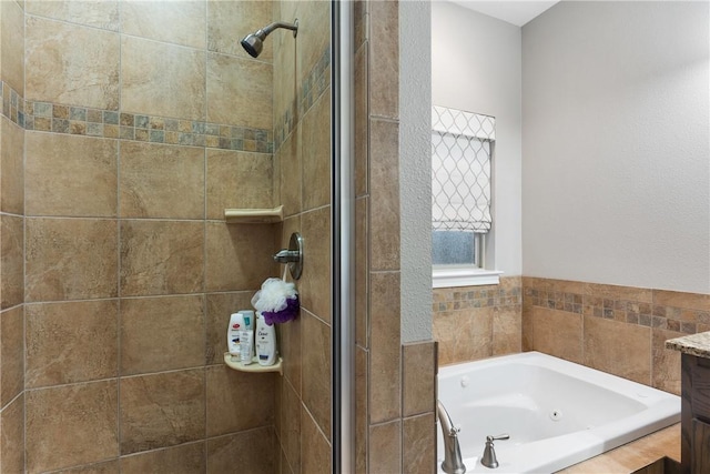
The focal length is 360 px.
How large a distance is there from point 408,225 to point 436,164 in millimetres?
1378

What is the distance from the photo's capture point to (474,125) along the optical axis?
6.70 ft

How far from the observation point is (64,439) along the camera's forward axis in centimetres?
110

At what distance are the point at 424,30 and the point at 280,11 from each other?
0.79m

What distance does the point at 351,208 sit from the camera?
27.8 inches

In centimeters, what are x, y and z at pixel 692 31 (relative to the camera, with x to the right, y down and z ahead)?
(138, -84, 148)

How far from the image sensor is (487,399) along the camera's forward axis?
1829 millimetres

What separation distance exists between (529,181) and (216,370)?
196 centimetres

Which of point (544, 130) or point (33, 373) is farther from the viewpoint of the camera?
point (544, 130)

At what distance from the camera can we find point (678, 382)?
4.92 feet

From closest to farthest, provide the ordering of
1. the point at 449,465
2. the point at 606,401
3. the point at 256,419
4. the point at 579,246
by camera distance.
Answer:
1. the point at 449,465
2. the point at 256,419
3. the point at 606,401
4. the point at 579,246

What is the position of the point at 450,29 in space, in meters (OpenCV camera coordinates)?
(0.53, -1.15, 2.00)

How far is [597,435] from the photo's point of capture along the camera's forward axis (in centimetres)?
116

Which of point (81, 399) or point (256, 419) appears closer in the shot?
point (81, 399)

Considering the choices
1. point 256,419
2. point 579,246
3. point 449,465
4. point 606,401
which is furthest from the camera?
point 579,246

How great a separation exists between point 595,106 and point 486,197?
27.1 inches

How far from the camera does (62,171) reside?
1097mm

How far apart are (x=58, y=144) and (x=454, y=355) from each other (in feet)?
6.37

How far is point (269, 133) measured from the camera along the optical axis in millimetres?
1330

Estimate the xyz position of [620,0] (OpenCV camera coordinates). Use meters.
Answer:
(1.28, -1.13, 1.73)

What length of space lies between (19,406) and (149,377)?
0.32 metres

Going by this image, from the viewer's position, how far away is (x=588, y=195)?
186 centimetres

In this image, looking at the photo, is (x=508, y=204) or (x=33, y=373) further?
(x=508, y=204)
